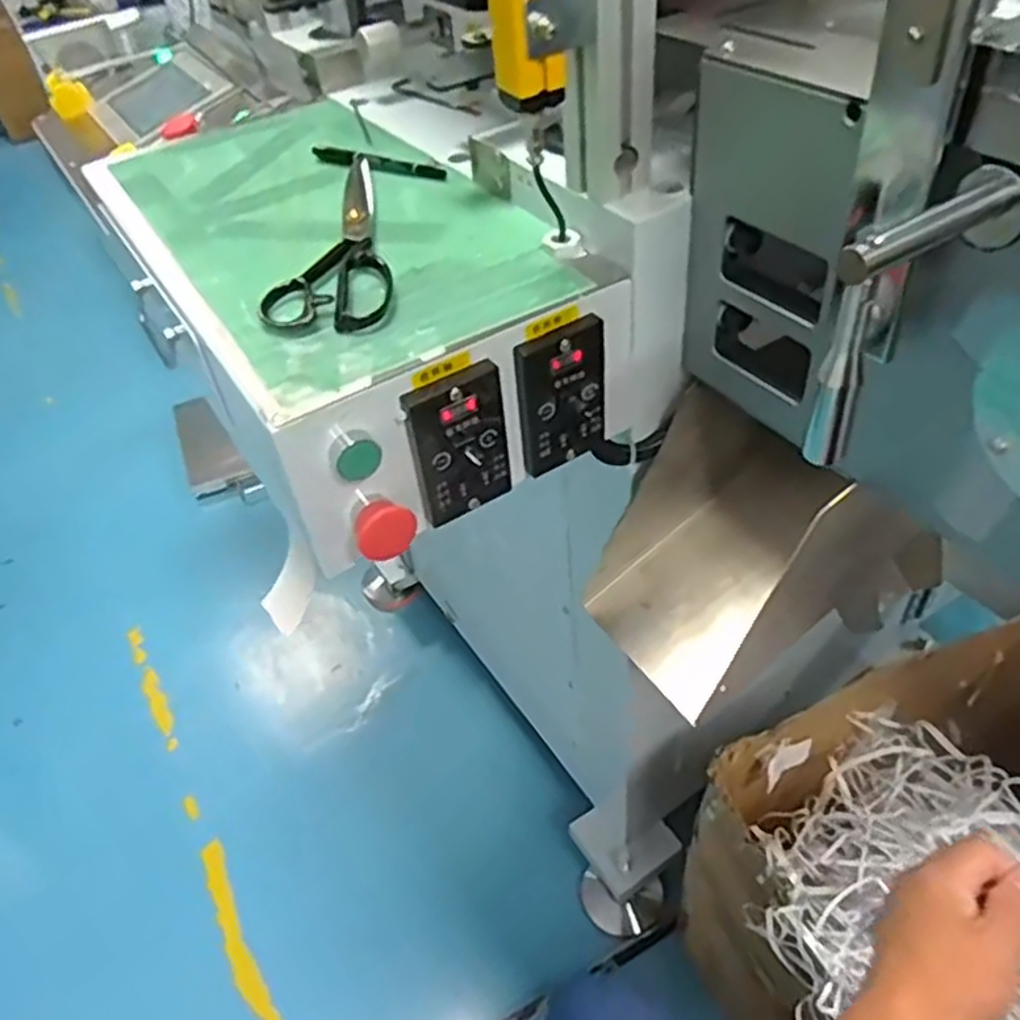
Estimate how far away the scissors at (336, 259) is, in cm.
58.6
